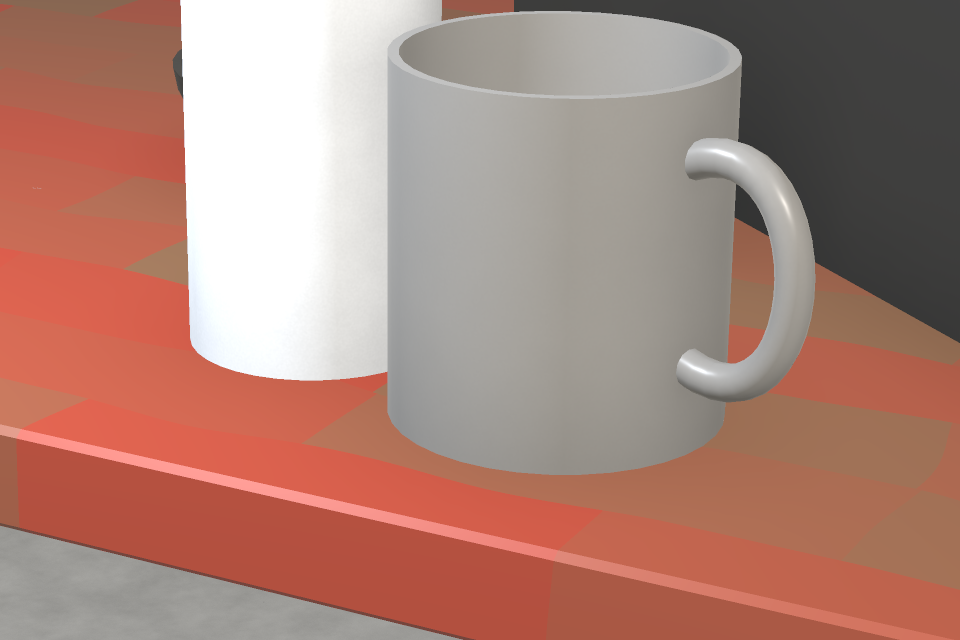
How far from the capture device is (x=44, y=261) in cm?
81.2

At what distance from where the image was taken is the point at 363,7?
2.252 ft

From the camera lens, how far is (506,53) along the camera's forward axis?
0.710m

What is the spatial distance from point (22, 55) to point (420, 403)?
1.440 feet

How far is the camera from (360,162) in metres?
0.701

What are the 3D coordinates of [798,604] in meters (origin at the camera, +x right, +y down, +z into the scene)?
(0.073, 0.065, 0.592)

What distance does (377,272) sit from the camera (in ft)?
2.343

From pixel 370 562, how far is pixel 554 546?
1.99 inches

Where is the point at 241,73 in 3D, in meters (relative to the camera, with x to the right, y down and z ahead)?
(-0.064, -0.066, 0.693)

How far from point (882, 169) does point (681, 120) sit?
15.8cm

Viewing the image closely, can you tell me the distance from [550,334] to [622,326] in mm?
18

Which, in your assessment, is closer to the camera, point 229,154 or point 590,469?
point 590,469

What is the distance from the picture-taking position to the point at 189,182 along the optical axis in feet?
2.377

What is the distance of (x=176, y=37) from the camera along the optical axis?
108.6 centimetres

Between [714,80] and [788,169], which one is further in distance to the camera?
[788,169]

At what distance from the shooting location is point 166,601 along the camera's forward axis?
2.704 metres

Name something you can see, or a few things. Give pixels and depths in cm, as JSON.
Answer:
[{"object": "mug", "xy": [575, 241], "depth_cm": 63.8}]

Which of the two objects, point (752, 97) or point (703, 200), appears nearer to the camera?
point (703, 200)
